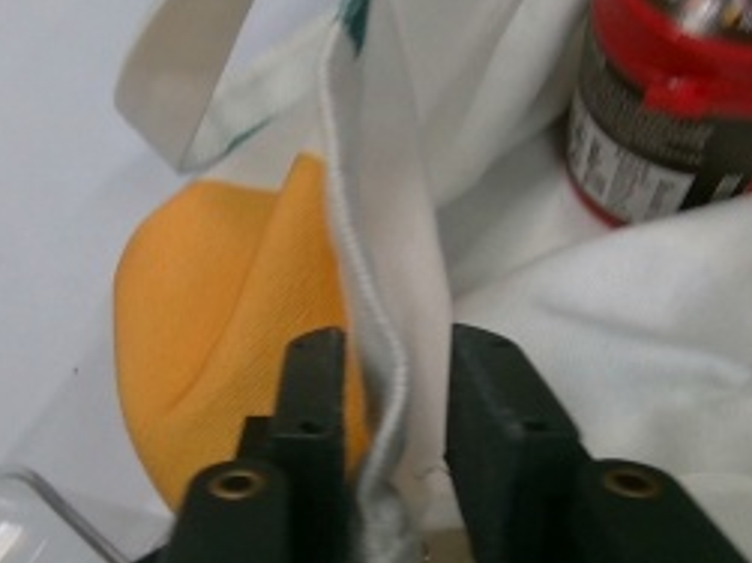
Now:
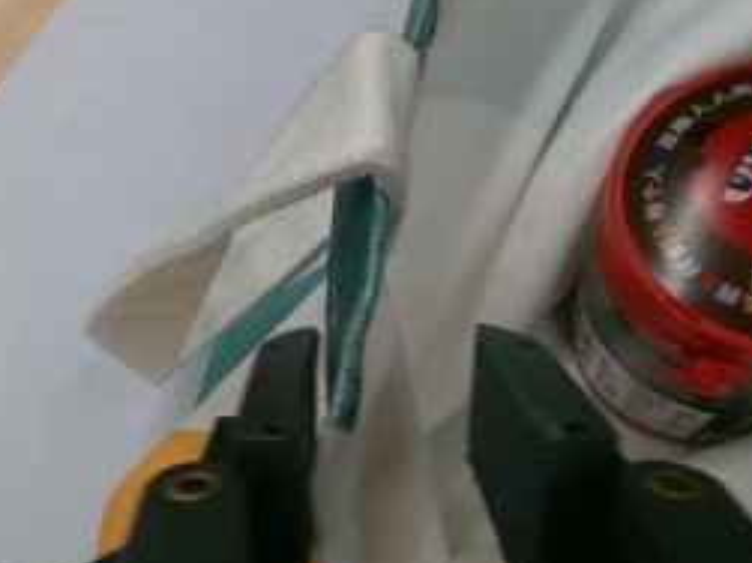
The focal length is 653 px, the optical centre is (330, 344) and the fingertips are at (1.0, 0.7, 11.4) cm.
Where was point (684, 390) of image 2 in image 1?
[666, 138]
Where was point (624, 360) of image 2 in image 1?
[612, 127]
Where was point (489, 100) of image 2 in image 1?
out of view
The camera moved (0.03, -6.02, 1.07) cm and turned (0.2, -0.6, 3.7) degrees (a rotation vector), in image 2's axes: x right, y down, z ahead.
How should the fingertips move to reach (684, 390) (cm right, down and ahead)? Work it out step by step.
In image 1: (666, 138)
Lens distortion: small
With the camera's turn undone = (666, 138) rotated by (-0.2, 0.6, -3.7) degrees = (660, 118)
Parallax in y = 118 - 390 = -272 px
Pixels from centre = 118 - 344 = -226 px
Depth = (focal length * move down - pixels from centre * move ahead) / parallax = (653 * (-6.02) - (-226) * 1.07) / (-272) = (-3931.06 - (-241.82)) / (-272) = -3689.24 / (-272) = 13.6 cm
Right of the camera = (x - centre x) * depth / focal length = (684 - 330) * 13.6 / 653 = 7.4 cm
Down from the camera = (y - centre y) * depth / focal length = (390 - 344) * 13.6 / 653 = 1.0 cm
From the fingertips = (right, down, depth) - fingertips = (7.4, 1.0, 13.6) - (1.0, 0.7, 11.4) = (6.4, 0.3, 2.2) cm
Is that point where the fingertips would close? no
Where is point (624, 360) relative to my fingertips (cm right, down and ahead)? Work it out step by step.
In image 1: (612, 127)
Lens distortion: small
With the camera's turn undone = (612, 127) rotated by (-0.2, 0.6, -3.7) degrees = (605, 111)
Parallax in y = 111 - 360 = -249 px
Pixels from centre = 111 - 344 = -233 px
Depth = (focal length * move down - pixels from centre * move ahead) / parallax = (653 * (-6.02) - (-233) * 1.07) / (-249) = (-3931.06 - (-249.31)) / (-249) = -3681.75 / (-249) = 14.8 cm
Right of the camera = (x - centre x) * depth / focal length = (624 - 330) * 14.8 / 653 = 6.7 cm
Down from the camera = (y - centre y) * depth / focal length = (360 - 344) * 14.8 / 653 = 0.4 cm
From the fingertips = (right, down, depth) - fingertips = (6.7, 0.4, 14.8) - (1.0, 0.7, 11.4) = (5.7, -0.3, 3.4) cm
Is that point where the fingertips would close? no
